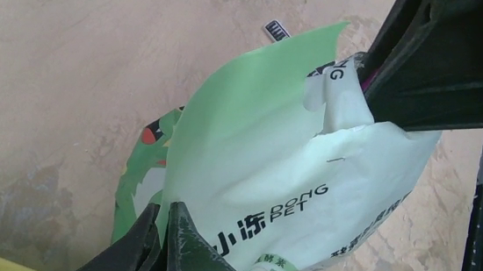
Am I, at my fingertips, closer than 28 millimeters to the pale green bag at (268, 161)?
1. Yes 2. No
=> 2
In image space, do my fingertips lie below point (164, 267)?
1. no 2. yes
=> 1
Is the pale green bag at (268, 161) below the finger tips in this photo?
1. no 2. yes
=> 1
